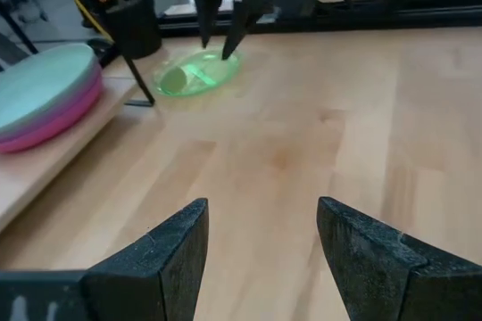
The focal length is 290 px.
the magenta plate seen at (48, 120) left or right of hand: left
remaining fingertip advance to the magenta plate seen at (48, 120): 23.2 cm
